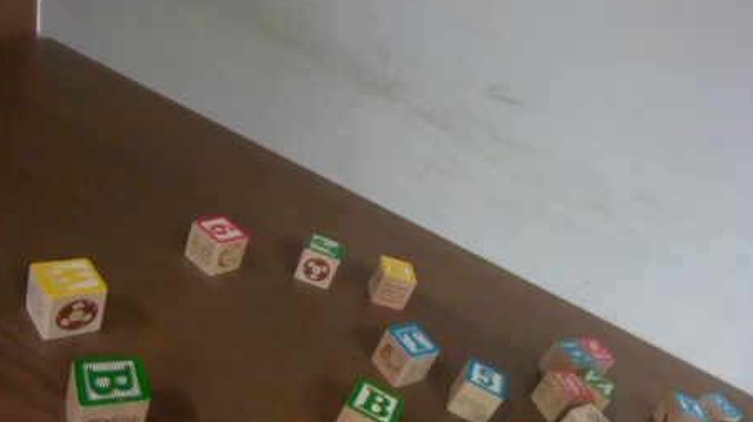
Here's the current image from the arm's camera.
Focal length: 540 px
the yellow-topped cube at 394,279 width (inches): 1.4
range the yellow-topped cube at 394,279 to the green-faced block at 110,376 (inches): 9.4
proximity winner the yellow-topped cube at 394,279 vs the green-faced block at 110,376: green-faced block
